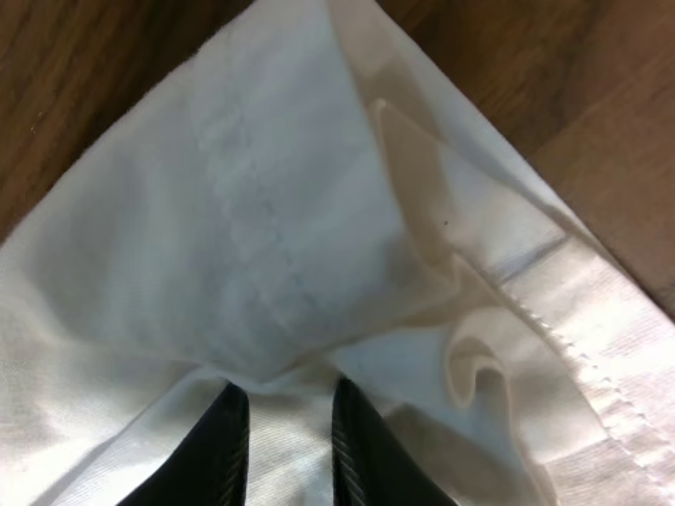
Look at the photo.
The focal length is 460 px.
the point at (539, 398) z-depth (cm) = 9
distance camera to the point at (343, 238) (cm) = 8
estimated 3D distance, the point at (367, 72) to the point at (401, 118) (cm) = 1
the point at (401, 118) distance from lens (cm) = 8
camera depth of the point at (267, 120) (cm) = 7
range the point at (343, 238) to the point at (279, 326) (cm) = 2
